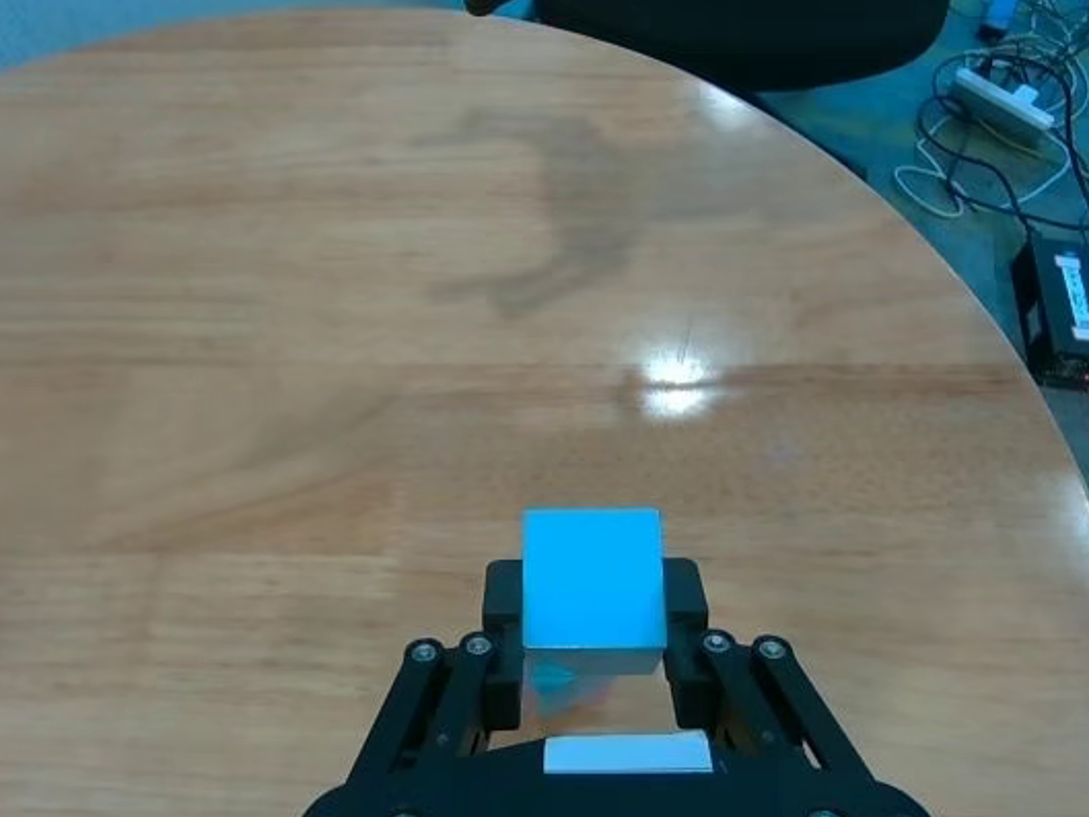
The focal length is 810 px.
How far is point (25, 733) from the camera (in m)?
0.24
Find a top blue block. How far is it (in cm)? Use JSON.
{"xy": [595, 597], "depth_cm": 16.4}
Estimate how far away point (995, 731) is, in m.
0.24
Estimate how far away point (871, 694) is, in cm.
24.2
